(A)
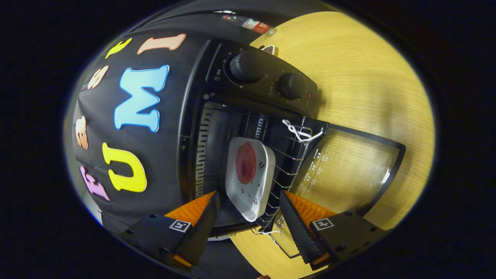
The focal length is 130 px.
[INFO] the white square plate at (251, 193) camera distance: 190 mm
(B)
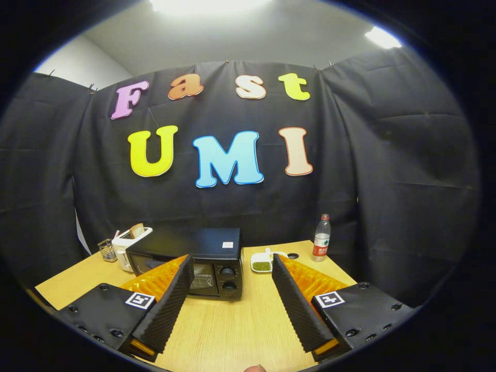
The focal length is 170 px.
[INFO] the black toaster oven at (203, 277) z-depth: 344 mm
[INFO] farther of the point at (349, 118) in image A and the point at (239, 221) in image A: the point at (239, 221) in image A
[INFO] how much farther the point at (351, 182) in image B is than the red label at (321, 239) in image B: 239 mm
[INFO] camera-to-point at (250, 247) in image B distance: 697 mm
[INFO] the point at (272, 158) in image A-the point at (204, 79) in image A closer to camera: the point at (204, 79) in image A
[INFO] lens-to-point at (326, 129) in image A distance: 133 mm
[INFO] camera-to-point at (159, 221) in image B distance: 809 mm
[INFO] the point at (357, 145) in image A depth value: 114 mm
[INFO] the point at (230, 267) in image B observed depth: 347 mm
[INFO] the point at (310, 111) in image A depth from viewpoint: 164 mm
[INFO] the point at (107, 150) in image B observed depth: 747 mm
